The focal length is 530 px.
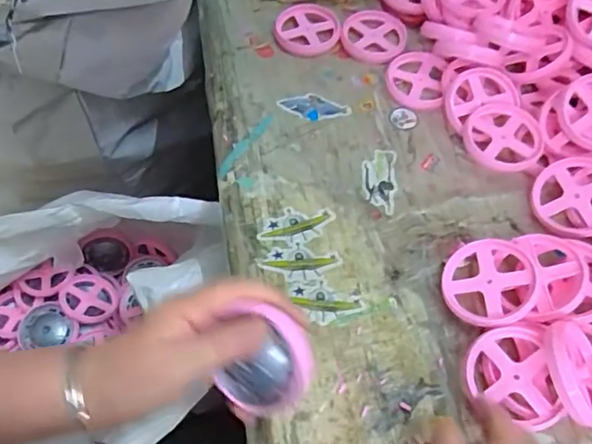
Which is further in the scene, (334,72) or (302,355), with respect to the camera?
(334,72)

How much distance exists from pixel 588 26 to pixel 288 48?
0.916 ft

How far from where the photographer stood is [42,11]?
37.7 cm

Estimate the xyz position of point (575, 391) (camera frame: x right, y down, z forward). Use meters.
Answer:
(0.171, 0.104, 0.329)

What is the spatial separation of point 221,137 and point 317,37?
0.161 metres

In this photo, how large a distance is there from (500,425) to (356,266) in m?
0.163

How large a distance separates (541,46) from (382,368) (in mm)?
330

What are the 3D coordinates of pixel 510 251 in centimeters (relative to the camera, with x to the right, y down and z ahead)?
(15.6, 2.1, 39.0)

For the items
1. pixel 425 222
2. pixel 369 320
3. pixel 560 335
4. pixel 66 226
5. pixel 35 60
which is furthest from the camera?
pixel 66 226

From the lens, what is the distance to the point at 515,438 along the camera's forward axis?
26.6cm

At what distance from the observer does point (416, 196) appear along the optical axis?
1.458 feet

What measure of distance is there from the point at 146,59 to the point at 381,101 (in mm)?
221

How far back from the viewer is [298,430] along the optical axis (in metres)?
0.345

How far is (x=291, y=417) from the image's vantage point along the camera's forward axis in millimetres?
349

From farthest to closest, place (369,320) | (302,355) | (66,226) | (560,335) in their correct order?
(66,226) > (369,320) > (560,335) > (302,355)

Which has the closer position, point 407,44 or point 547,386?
point 547,386

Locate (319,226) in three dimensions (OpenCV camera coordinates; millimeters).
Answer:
(19, 4, 427)

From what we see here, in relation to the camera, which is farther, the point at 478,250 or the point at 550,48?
the point at 550,48

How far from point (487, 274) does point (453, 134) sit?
0.493ft

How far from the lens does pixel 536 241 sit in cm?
39.8

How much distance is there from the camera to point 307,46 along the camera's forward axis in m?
0.536

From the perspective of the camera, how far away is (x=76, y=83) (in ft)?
1.632

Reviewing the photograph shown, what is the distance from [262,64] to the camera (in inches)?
20.82
